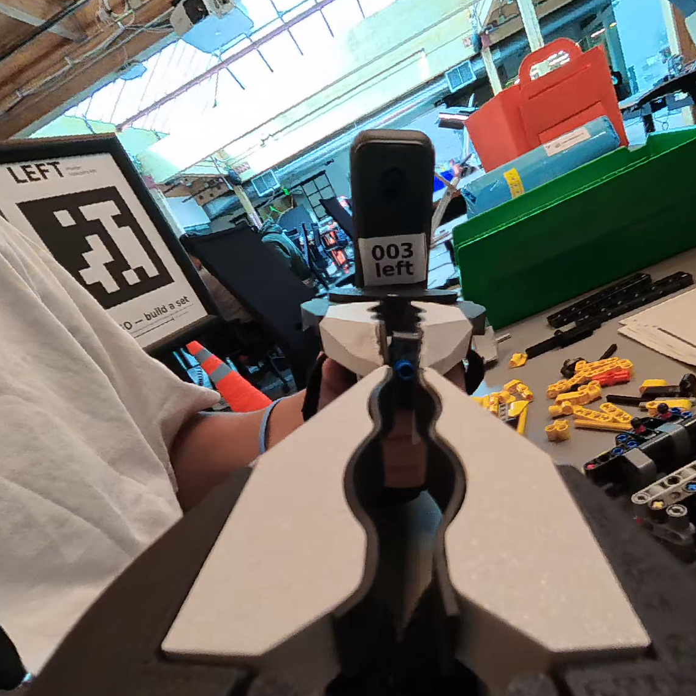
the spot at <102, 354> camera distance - 0.417 meters
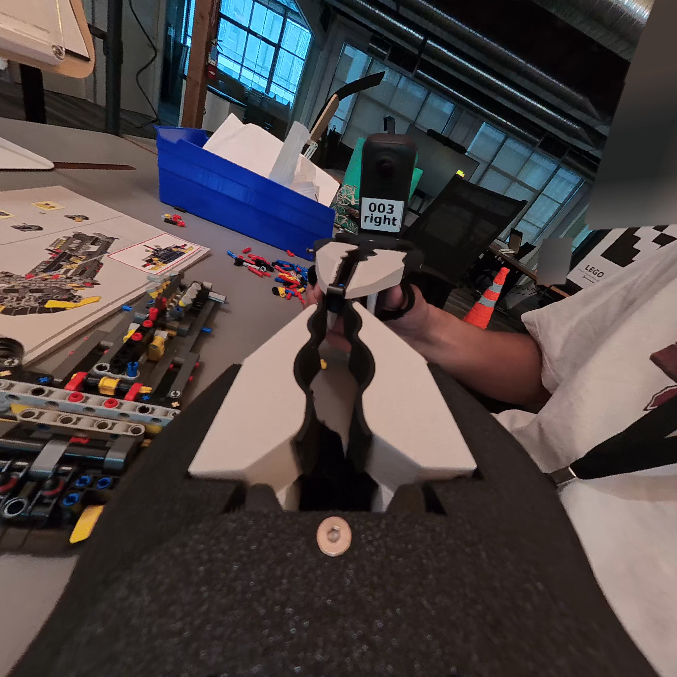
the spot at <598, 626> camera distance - 0.043 meters
